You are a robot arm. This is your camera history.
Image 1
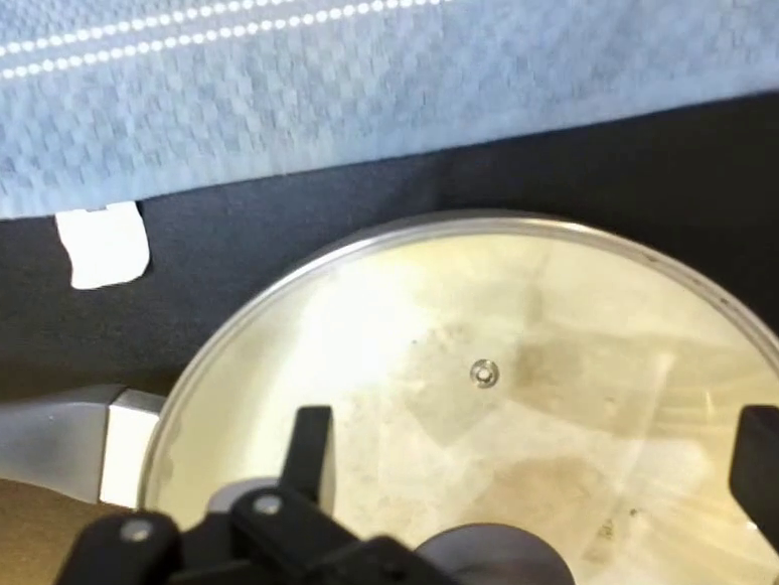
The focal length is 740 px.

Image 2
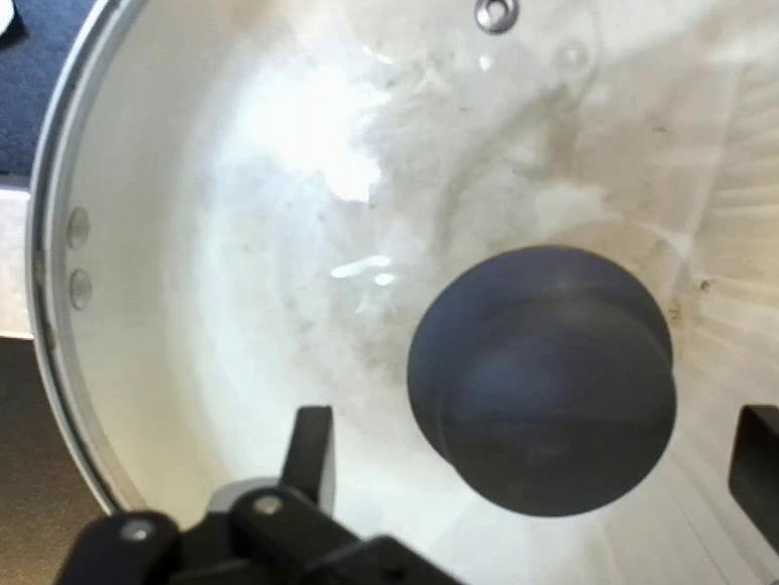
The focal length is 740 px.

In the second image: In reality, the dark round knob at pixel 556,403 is 6 centimetres wide.
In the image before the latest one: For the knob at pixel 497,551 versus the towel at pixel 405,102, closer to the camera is the knob.
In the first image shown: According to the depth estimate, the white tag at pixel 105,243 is 32 centimetres from the camera.
